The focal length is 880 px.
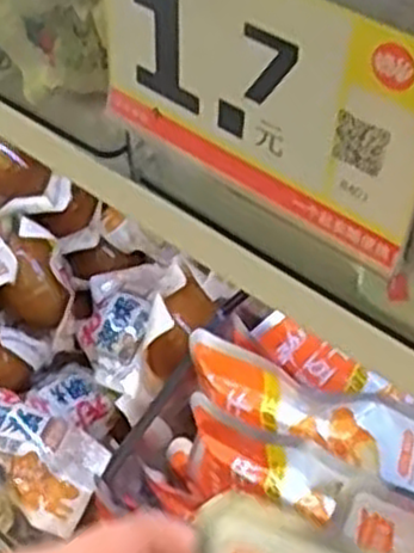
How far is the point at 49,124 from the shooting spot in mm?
280

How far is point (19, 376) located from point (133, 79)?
0.21 metres

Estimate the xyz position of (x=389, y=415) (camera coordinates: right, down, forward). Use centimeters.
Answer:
(6.2, 4.7, 30.7)

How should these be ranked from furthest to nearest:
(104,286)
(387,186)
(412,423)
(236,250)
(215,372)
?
(104,286)
(215,372)
(412,423)
(236,250)
(387,186)

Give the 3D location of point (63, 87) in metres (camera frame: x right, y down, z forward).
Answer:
(-0.044, -0.058, 0.273)

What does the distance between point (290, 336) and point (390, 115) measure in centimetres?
20.5

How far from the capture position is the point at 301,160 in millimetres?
203

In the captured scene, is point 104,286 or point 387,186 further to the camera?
point 104,286

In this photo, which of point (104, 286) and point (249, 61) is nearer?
point (249, 61)

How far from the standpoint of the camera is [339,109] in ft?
0.61

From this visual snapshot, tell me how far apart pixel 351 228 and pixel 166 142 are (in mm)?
58

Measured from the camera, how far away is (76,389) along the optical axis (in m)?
0.41

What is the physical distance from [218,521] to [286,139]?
0.09m

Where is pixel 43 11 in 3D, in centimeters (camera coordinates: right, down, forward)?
(-4.7, -7.5, 25.2)

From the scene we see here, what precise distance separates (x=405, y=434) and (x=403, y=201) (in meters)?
0.14

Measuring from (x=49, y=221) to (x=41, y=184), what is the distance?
0.076 ft

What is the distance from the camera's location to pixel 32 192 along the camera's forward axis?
43.3 cm

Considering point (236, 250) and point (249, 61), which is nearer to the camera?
point (249, 61)

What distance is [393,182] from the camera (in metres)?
0.19

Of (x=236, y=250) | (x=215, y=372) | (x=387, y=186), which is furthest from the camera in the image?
(x=215, y=372)

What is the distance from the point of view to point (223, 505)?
0.20 meters

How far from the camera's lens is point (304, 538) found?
0.20 metres

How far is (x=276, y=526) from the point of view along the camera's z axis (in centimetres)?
19.8
